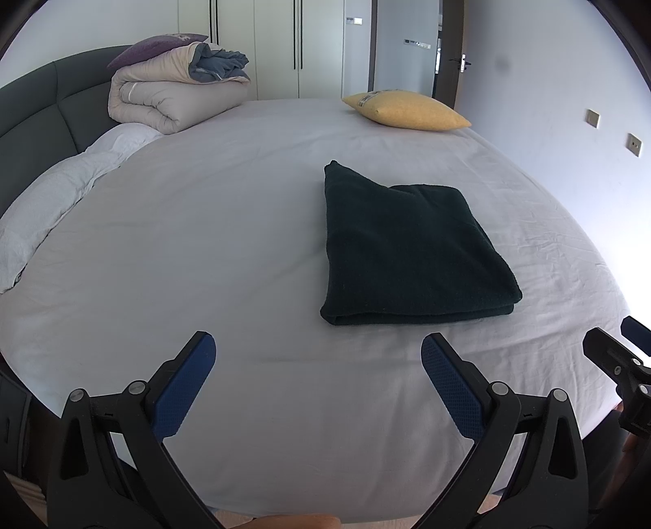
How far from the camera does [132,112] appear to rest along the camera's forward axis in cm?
95.3

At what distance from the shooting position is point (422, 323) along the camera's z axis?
1.190ft

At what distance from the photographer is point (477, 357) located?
314mm
